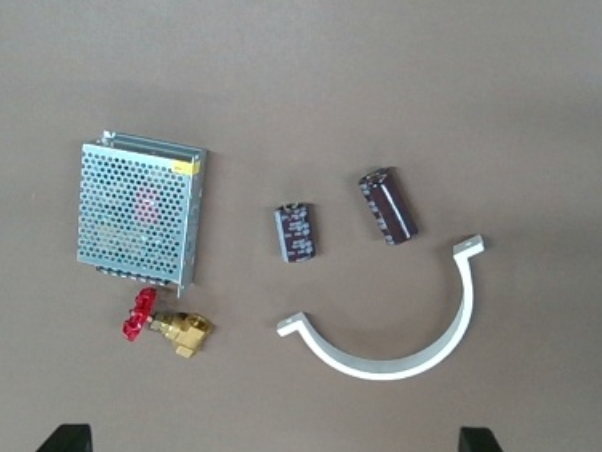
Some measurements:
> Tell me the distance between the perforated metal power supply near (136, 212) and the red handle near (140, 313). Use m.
Roughly 0.093 m in a straight line.
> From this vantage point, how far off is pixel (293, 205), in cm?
54.3 cm, roughly.
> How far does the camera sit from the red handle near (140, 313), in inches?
22.2 in.
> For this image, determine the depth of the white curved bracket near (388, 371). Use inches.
Roughly 22.3 in from the viewpoint.
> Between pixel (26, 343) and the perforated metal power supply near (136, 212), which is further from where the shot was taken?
Pixel (26, 343) sits farther back.
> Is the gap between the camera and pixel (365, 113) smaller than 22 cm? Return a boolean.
false
